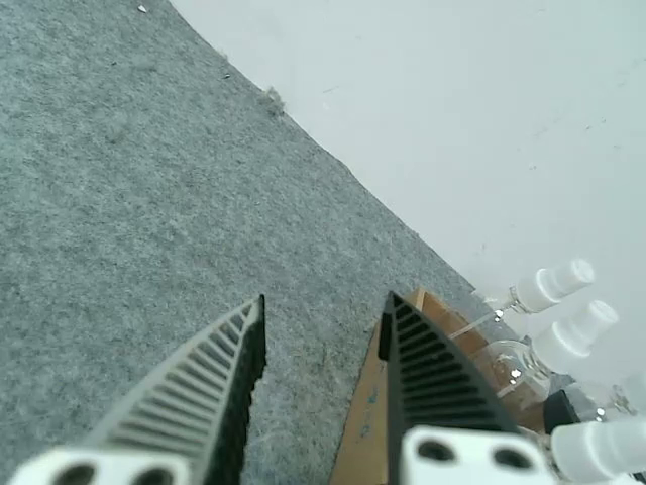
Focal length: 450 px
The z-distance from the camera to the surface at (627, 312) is 49.6 cm.
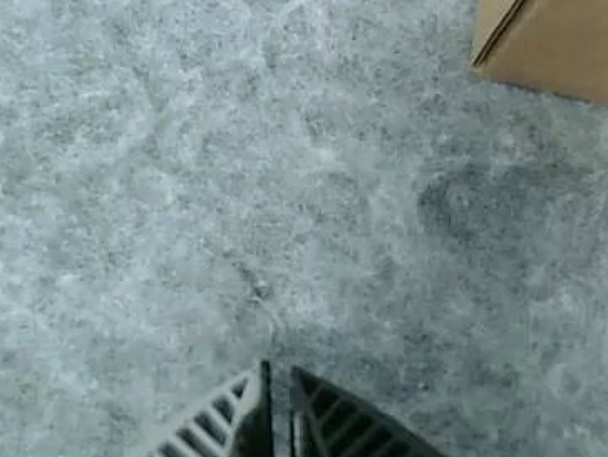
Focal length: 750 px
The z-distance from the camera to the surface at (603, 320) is 15.6 cm.
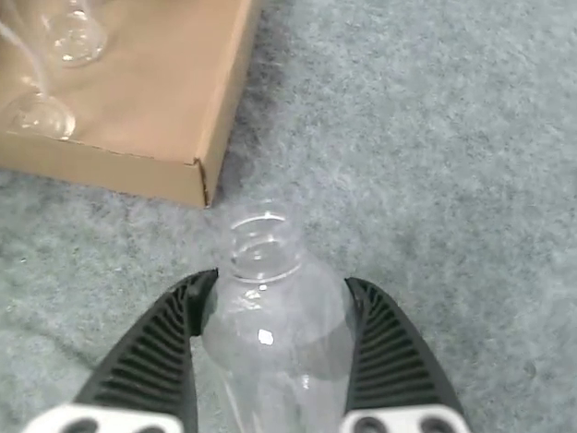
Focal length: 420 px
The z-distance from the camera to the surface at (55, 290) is 20.8 cm.
